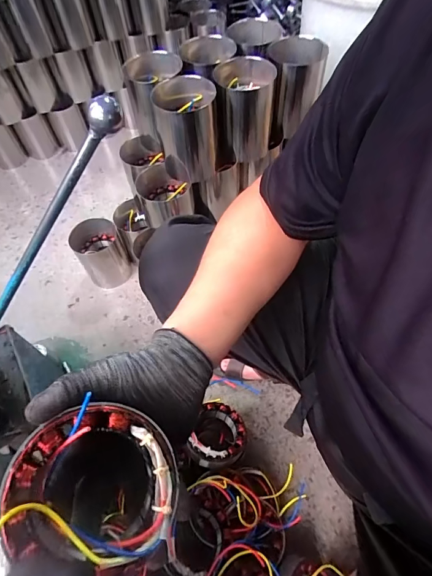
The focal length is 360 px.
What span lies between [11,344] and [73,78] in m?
0.89

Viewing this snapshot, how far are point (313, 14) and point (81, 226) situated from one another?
2.656 ft

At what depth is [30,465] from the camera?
0.805 ft

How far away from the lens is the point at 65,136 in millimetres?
1295

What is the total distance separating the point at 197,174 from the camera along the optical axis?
0.81m

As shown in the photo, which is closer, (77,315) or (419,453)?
(419,453)

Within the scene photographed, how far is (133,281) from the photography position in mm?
1012

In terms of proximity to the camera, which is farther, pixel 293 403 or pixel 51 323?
pixel 51 323

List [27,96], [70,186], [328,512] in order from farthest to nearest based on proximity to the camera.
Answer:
[27,96]
[328,512]
[70,186]

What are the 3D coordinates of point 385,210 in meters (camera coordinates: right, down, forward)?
(0.122, -0.056, 0.259)

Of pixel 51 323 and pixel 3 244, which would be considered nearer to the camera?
pixel 51 323

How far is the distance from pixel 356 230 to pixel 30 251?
1.043ft

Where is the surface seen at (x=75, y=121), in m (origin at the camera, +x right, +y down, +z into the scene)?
(-0.486, -0.575, 1.240)

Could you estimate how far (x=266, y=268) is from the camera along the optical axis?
397 millimetres

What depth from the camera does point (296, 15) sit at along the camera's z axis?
4.122ft

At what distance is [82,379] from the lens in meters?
0.27

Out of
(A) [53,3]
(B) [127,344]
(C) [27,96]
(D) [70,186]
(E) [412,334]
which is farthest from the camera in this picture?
(C) [27,96]

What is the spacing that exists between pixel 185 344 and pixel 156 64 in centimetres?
67.0

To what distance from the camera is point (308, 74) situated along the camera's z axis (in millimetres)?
730

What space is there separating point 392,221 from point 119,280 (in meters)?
0.86

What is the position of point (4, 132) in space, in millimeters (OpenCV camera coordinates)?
(-706, -520, 1200)

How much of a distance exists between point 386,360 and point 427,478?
86 mm

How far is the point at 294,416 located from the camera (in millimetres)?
502
